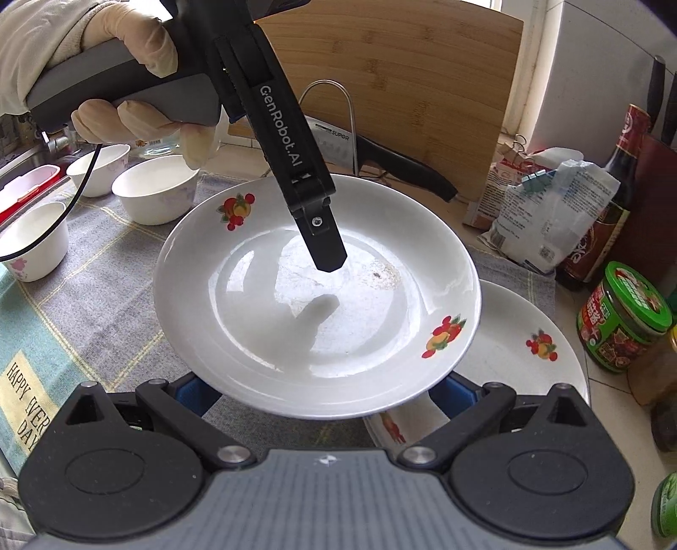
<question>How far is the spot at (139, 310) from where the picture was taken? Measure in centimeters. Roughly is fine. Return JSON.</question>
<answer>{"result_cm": 24}</answer>
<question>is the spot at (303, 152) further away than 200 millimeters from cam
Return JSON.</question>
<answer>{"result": false}</answer>
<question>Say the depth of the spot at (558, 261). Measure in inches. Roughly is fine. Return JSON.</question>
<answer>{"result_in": 11}</answer>
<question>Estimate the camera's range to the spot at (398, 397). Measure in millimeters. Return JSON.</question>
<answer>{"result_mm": 104}</answer>
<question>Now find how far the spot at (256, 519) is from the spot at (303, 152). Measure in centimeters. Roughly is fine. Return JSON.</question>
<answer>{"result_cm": 11}</answer>
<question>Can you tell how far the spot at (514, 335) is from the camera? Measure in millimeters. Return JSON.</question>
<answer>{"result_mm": 229}</answer>
